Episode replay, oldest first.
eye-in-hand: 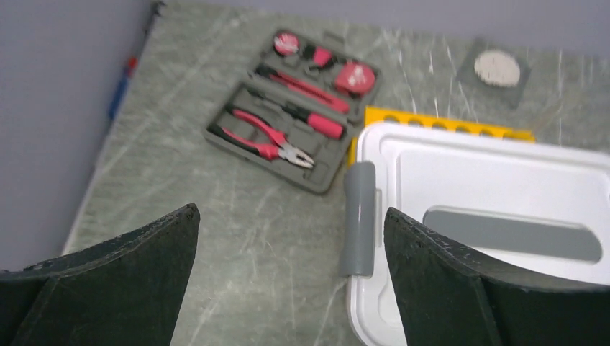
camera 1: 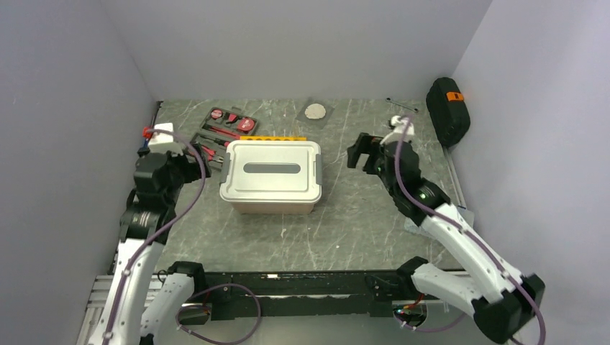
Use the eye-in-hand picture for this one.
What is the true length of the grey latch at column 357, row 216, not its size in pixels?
104mm.
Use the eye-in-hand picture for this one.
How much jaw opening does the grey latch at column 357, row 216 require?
26mm.
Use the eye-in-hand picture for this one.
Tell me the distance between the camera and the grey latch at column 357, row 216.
279mm.
